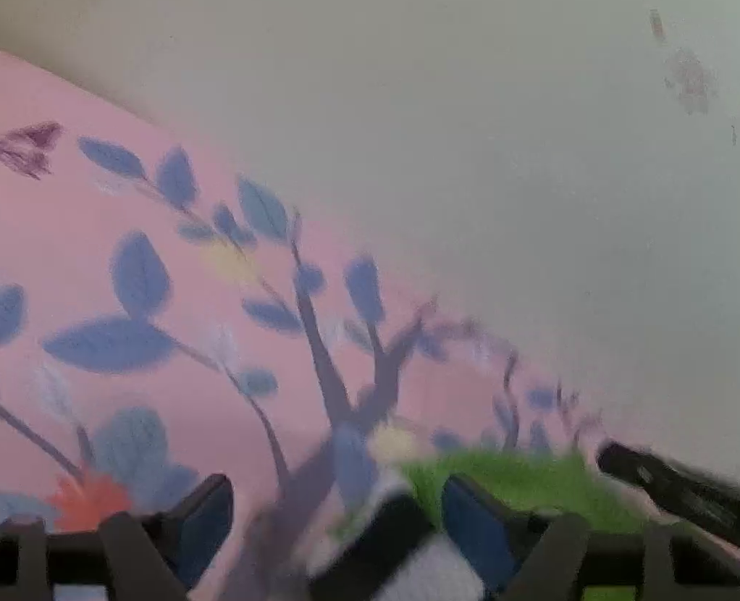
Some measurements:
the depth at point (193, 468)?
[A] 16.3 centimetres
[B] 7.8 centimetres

A

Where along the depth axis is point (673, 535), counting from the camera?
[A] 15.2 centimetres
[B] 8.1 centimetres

B

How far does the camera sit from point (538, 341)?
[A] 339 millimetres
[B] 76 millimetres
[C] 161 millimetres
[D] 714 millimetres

A

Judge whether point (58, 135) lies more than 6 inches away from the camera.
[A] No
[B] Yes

B

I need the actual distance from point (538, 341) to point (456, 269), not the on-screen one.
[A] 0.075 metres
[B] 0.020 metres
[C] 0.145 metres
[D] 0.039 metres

A

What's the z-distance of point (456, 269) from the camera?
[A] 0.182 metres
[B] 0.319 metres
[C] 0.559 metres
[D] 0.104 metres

B

